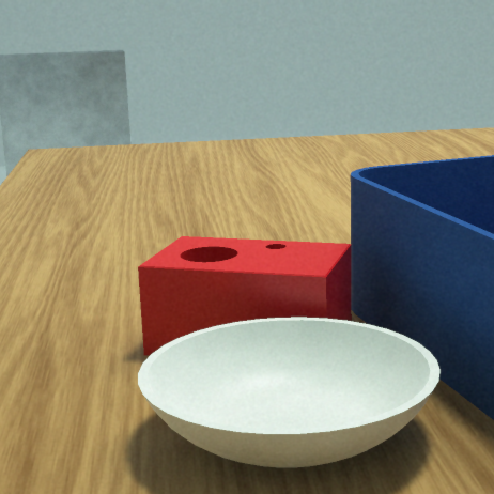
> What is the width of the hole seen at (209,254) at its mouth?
2.3 cm
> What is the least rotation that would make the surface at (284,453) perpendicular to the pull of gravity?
52°
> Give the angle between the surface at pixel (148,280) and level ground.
90°
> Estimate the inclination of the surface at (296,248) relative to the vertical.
90°
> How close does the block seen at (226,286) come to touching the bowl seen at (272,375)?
0.8 cm
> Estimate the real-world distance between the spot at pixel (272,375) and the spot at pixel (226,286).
4.3 cm
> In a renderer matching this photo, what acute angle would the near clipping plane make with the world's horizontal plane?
75°
